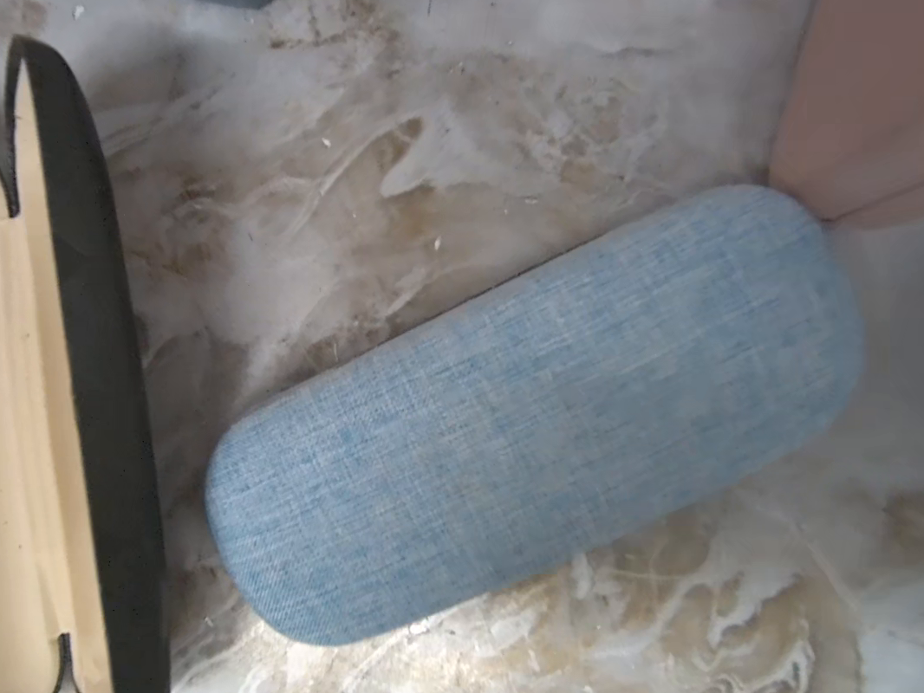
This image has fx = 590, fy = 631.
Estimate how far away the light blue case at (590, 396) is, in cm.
13.3
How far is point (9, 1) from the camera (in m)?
0.161
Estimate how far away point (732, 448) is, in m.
0.131
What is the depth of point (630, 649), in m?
0.170
